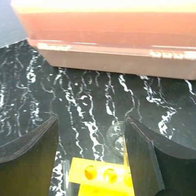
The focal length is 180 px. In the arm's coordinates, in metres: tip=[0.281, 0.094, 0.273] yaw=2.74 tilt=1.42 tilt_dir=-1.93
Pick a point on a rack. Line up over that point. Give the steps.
Rack: at (104, 175)
Spot straight below the gripper: (119, 170)
Gap right in the picture ≈ -0.014 m
Gap up in the picture ≈ -0.020 m
Picture right, in the arm's axes = (cos(yaw), sin(yaw)) = (cos(2.74), sin(2.74)) = (-0.920, 0.391)
Picture up, in the arm's axes = (-sin(yaw), cos(yaw)) = (-0.391, -0.920)
Move = gap right × picture right + gap up × picture up = -0.014 × (-0.920, 0.391) + (-0.020) × (-0.391, -0.920) = (0.021, 0.013) m
Goal = tip + move = (0.281, 0.094) + (0.021, 0.013) = (0.302, 0.107) m
Distance to move = √(0.021² + 0.013²) = 0.025 m
Lined up before moving (within 0.02 m)? 0.025 ≥ 0.02, so no
